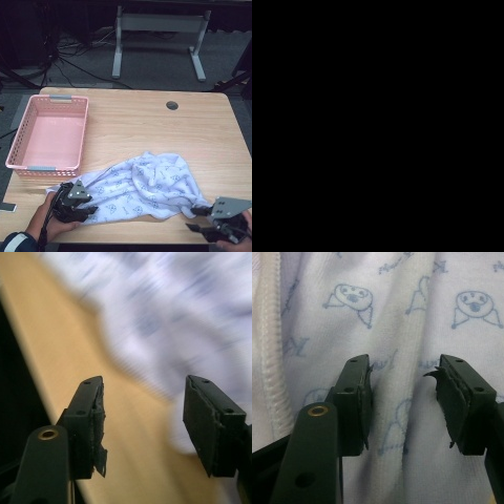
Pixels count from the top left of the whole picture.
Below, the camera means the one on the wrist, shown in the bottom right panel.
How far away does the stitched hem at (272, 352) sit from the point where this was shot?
Approx. 0.100 metres.
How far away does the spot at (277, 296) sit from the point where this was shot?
Approx. 0.107 metres.
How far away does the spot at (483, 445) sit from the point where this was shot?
Approx. 0.077 metres.
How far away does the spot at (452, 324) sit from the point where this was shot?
Approx. 0.124 metres.
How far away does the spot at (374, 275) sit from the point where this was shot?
Approx. 0.135 metres.
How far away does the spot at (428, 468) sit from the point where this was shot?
Approx. 0.096 metres.
